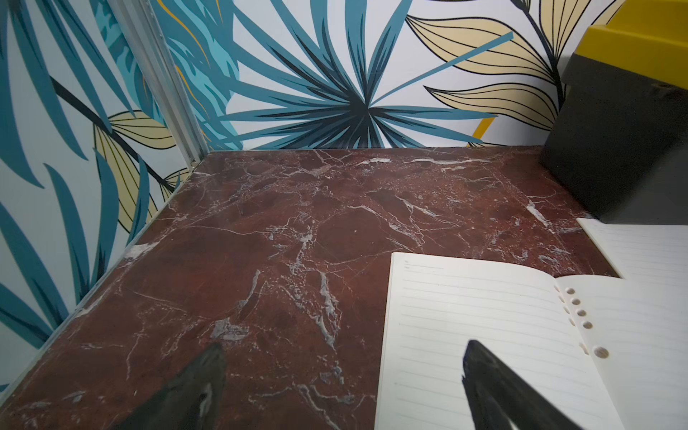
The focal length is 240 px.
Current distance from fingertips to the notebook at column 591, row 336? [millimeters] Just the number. 217
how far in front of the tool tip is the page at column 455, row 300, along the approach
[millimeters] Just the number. 93
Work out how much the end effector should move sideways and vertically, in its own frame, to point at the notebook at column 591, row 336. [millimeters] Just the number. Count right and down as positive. [193, 76]
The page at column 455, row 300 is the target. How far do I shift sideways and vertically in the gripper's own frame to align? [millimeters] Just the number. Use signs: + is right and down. [98, 70]
